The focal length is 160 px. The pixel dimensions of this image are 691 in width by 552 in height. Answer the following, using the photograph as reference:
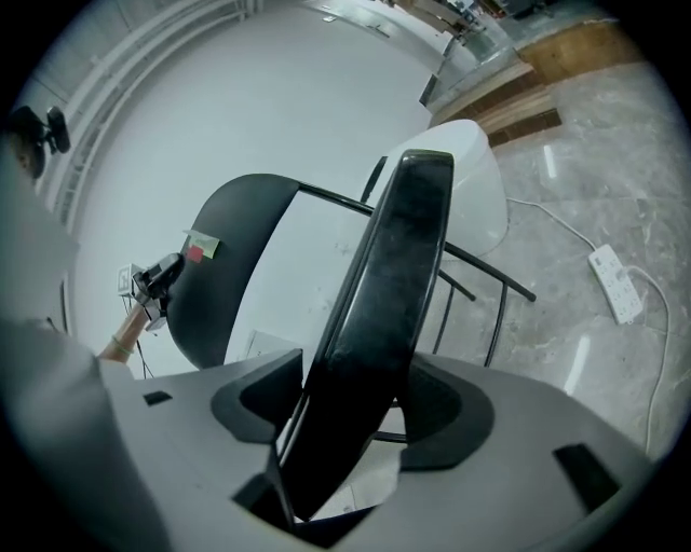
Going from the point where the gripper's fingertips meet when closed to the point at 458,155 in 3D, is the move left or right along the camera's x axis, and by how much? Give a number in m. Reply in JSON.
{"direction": "right", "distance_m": 0.290}

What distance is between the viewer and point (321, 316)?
102.0 centimetres

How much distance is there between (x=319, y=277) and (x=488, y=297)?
0.873m

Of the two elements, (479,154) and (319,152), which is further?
(319,152)

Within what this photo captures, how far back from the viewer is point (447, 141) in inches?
14.26

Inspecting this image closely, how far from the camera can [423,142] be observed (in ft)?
1.564

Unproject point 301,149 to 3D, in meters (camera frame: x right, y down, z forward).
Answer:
(-0.286, -0.785, 0.883)

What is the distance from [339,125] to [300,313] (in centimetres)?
131.8

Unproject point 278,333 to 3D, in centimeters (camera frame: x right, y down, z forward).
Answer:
(-43.3, 39.2, 95.2)

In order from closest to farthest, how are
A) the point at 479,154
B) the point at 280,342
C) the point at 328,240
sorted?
the point at 479,154, the point at 280,342, the point at 328,240

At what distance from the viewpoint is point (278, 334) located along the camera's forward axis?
953 mm

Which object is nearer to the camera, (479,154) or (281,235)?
(479,154)

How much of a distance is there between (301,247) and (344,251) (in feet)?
0.879

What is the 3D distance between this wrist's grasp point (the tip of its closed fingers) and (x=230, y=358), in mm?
1198

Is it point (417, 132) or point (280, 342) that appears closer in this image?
point (280, 342)

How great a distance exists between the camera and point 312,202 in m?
0.941

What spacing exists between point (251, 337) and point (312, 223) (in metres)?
0.699

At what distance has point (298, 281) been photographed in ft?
3.157

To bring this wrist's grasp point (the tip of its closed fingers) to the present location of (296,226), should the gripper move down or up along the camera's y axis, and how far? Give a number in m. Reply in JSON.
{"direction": "up", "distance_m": 0.320}

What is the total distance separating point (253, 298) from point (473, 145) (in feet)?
3.866

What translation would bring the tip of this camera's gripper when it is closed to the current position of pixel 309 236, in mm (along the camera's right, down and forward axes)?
(-217, -265, 851)

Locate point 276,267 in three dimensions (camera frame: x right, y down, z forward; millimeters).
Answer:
(-409, -23, 917)

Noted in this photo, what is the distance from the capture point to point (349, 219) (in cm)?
101.6

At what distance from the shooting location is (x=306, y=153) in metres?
0.895

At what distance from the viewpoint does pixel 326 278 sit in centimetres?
100.9

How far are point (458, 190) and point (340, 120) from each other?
3.560ft

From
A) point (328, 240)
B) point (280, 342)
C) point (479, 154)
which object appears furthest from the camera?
point (328, 240)
